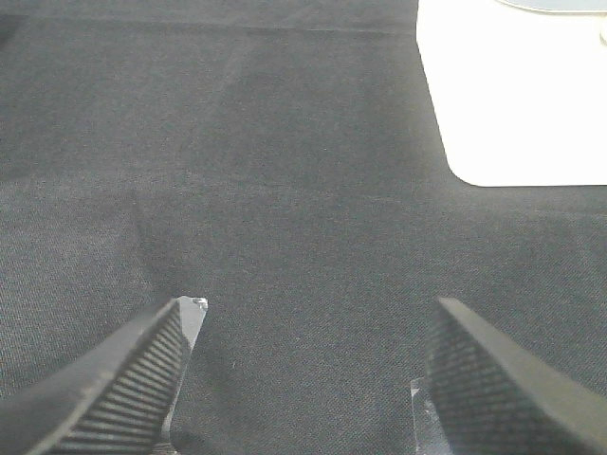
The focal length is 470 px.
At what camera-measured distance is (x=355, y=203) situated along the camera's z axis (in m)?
0.46

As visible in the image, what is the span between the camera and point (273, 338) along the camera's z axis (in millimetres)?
372

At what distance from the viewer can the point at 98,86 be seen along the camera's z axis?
1.931 feet

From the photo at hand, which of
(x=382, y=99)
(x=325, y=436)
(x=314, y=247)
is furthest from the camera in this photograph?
(x=382, y=99)

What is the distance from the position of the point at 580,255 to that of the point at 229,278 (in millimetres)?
301

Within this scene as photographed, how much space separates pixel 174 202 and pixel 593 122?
1.238 feet

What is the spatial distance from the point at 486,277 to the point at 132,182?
0.35 metres

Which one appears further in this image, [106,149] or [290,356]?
[106,149]

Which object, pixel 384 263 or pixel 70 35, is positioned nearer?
pixel 384 263

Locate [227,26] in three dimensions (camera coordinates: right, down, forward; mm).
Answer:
(-107, -259, 666)

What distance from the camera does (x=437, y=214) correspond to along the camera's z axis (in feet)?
1.45

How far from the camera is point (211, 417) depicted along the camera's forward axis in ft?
1.10

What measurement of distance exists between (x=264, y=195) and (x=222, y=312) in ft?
0.42

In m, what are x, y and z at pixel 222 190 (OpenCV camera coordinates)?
(-0.081, -0.021, 0.473)

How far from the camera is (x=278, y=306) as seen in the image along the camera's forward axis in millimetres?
389

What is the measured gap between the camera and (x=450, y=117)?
0.47 metres

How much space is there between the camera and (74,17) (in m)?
0.70
